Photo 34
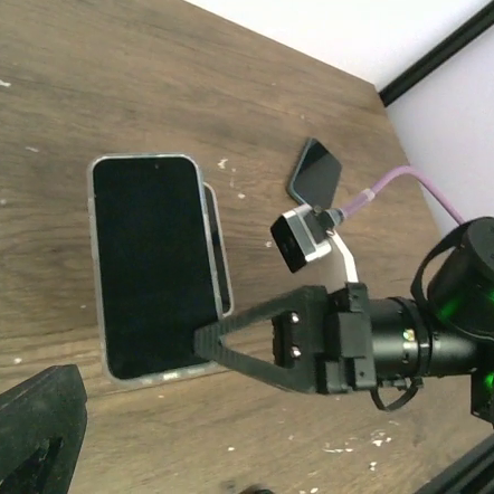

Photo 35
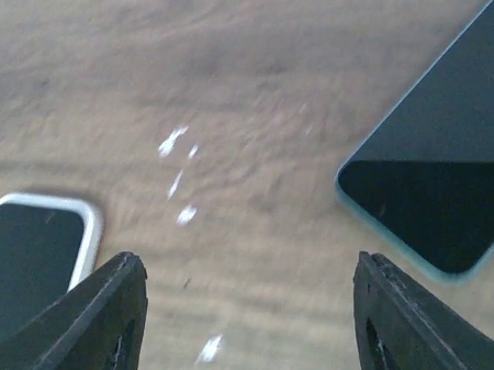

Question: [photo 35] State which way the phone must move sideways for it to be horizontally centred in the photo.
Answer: Left.

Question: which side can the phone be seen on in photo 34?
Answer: Left.

